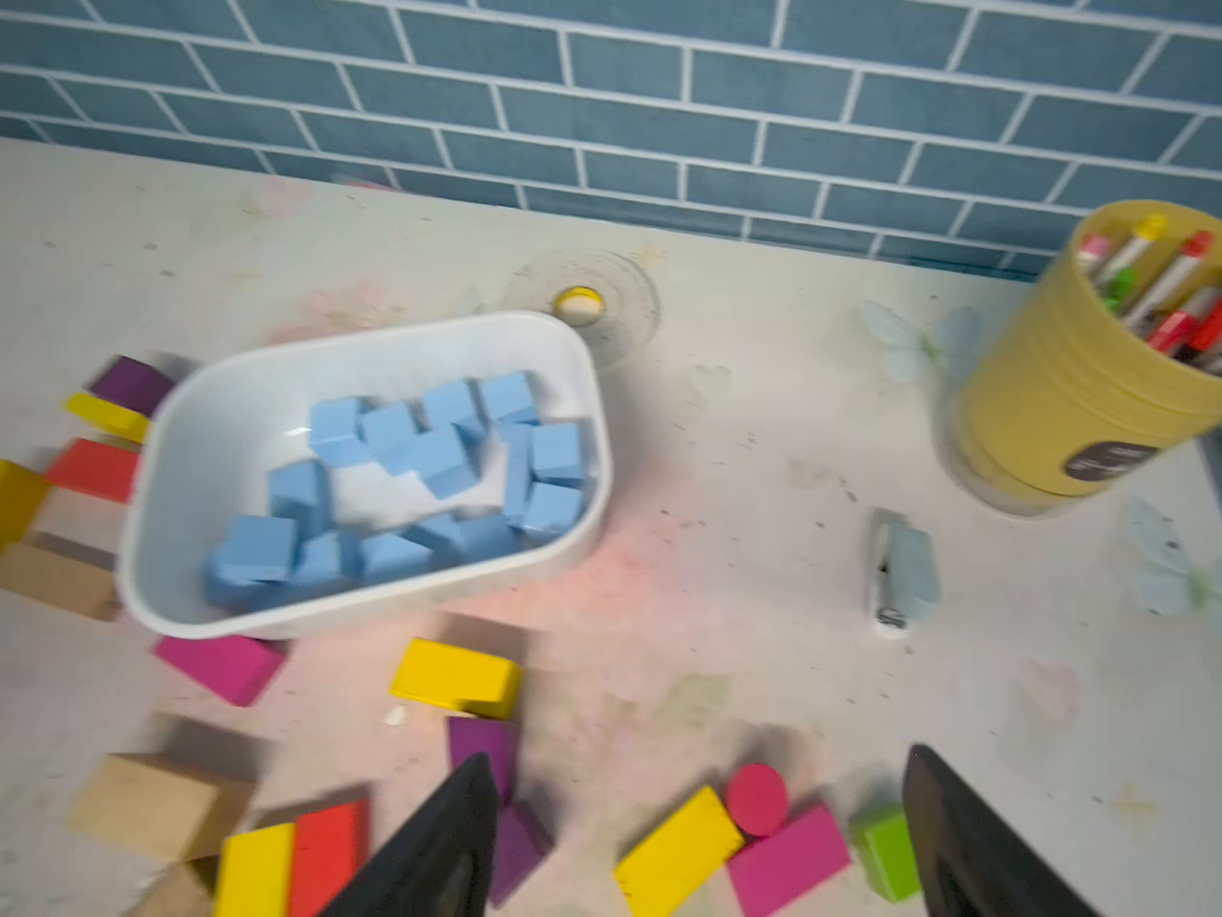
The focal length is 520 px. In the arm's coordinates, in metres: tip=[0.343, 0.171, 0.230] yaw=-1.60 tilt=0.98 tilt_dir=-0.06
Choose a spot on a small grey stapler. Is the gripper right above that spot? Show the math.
Small grey stapler: pixel (903, 572)
Where the gripper would land: (669, 783)
Gap right in the image ≈ 0.133 m
Gap up in the image ≈ 0.102 m
Image right, in the arm's axes = (cos(yaw), sin(yaw)) = (cos(-1.60), sin(-1.60)) = (-0.029, -1.000)
Image up, in the arm's axes = (-sin(yaw), cos(yaw)) = (1.000, -0.029)
Move = gap right × image right + gap up × image up = 0.133 × (-0.029, -1.000) + 0.102 × (1.000, -0.029) = (0.098, -0.136) m
Goal = tip + move = (0.343, 0.171) + (0.098, -0.136) = (0.441, 0.035) m
Length of the move = √(0.098² + (-0.136)²) = 0.168 m
Lined up (within 0.02 m)? 0.168 ≥ 0.02, so no
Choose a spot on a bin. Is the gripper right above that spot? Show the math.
Bin: pixel (341, 612)
Where the gripper would land: (669, 783)
Gap right in the image ≈ -0.176 m
Gap up in the image ≈ 0.070 m
Image right, in the arm's axes = (cos(yaw), sin(yaw)) = (cos(-1.60), sin(-1.60)) = (-0.029, -1.000)
Image up, in the arm's axes = (-sin(yaw), cos(yaw)) = (1.000, -0.029)
Move = gap right × image right + gap up × image up = -0.176 × (-0.029, -1.000) + 0.070 × (1.000, -0.029) = (0.075, 0.174) m
Goal = tip + move = (0.343, 0.171) + (0.075, 0.174) = (0.418, 0.345) m
Length of the move = √(0.075² + 0.174²) = 0.189 m
Lined up (within 0.02 m)? 0.189 ≥ 0.02, so no
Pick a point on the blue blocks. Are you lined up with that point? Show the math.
Blue blocks: pixel (422, 468)
Where the gripper would land: (669, 783)
Gap right in the image ≈ -0.165 m
Gap up in the image ≈ 0.161 m
Image right, in the arm's axes = (cos(yaw), sin(yaw)) = (cos(-1.60), sin(-1.60)) = (-0.029, -1.000)
Image up, in the arm's axes = (-sin(yaw), cos(yaw)) = (1.000, -0.029)
Move = gap right × image right + gap up × image up = -0.165 × (-0.029, -1.000) + 0.161 × (1.000, -0.029) = (0.166, 0.160) m
Goal = tip + move = (0.343, 0.171) + (0.166, 0.160) = (0.509, 0.331) m
Length of the move = √(0.166² + 0.160²) = 0.231 m
Lined up (within 0.02 m)? 0.231 ≥ 0.02, so no
